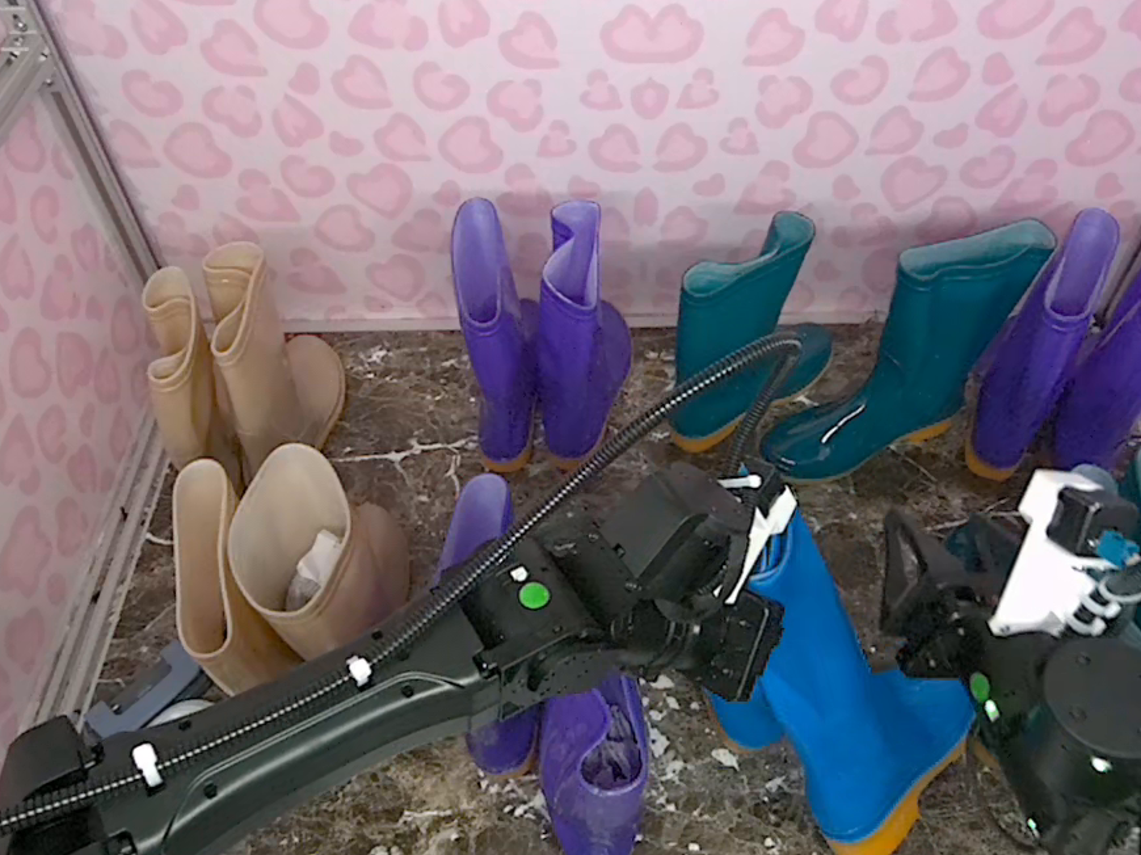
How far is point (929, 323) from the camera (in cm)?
93.6
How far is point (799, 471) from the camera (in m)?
1.056
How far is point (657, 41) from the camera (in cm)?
99.3
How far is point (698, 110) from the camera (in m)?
1.050
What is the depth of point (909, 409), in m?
1.038
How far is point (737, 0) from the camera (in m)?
0.959
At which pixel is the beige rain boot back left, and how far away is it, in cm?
(168, 297), 90.1 cm
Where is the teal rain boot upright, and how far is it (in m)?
(958, 293), 0.912 m
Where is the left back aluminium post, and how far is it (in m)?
(110, 256), 1.134 m
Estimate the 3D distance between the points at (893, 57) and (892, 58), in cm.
0.3
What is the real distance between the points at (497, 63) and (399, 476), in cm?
45.4
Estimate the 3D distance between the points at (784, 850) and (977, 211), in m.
0.742
